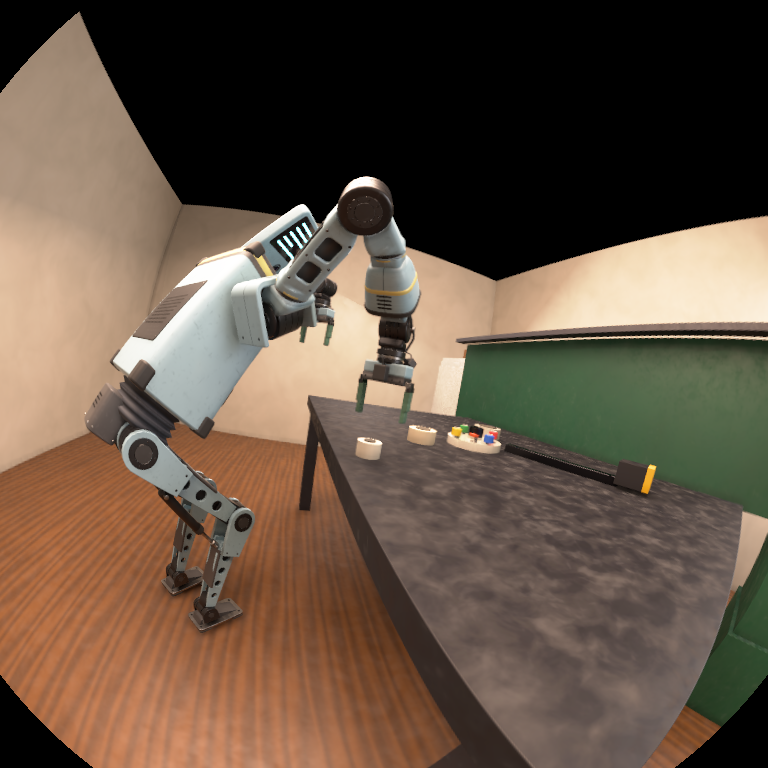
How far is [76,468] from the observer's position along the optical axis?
1078mm

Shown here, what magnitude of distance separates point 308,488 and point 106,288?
2.451 meters

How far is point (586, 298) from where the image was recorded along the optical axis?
2342mm

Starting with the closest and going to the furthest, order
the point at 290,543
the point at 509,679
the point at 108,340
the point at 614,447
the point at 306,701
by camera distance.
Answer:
the point at 509,679 → the point at 306,701 → the point at 614,447 → the point at 290,543 → the point at 108,340

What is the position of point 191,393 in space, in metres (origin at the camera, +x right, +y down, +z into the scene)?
(-0.432, 0.021, 0.553)

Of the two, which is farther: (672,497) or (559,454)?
(559,454)

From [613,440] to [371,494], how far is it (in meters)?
1.188

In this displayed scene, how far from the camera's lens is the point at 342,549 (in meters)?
1.359

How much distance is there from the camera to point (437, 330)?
361.2 cm

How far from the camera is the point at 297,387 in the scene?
314.7cm

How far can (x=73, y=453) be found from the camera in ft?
3.945

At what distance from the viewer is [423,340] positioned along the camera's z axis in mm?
3563

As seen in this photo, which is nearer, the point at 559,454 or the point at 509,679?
the point at 509,679

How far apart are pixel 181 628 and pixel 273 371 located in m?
2.732

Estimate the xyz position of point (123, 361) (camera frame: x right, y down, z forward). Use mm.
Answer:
(-634, -55, 504)

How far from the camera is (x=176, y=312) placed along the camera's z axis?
0.525 metres

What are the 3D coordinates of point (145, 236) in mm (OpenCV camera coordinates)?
(-2429, -1502, 1974)

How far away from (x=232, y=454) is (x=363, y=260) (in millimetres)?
2565

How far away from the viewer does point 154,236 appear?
214.7 centimetres

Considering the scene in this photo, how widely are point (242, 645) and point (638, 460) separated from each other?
1.648 meters

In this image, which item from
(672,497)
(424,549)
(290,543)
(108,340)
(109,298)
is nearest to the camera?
(424,549)

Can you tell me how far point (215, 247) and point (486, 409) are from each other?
10.739ft

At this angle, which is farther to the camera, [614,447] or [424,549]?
[614,447]
